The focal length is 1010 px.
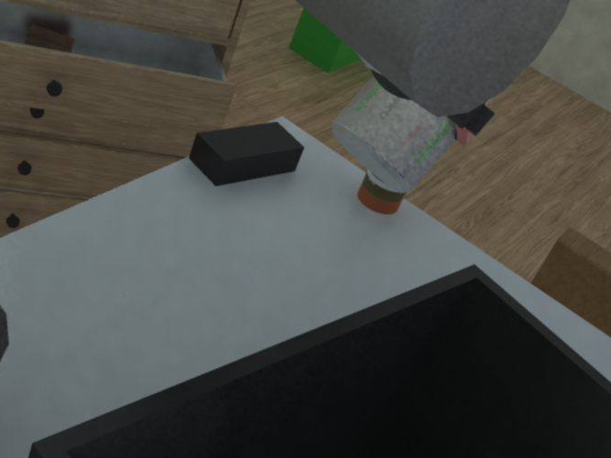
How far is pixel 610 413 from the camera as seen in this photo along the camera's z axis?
54.6 centimetres

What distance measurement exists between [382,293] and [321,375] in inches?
12.72

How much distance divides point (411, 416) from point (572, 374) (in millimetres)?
129

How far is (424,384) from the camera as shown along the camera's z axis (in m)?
0.638

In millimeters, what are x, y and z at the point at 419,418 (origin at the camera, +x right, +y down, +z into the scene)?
(74, 122, 646)

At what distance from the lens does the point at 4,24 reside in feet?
6.481

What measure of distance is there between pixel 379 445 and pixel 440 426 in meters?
0.055

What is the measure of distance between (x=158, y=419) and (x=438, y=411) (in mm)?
252

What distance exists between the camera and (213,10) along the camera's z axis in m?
1.923

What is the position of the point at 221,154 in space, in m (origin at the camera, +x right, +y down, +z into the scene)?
(-0.073, -0.065, 0.875)

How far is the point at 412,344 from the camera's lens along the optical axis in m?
0.589

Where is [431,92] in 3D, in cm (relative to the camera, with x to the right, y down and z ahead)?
(5.6, -6.1, 44.5)

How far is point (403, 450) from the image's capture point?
0.662 m

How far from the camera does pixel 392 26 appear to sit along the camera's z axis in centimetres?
42.2

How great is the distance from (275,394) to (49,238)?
12.60 inches

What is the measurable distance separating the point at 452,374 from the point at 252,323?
191 millimetres

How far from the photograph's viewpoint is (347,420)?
596 mm

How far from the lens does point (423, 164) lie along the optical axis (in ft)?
2.263
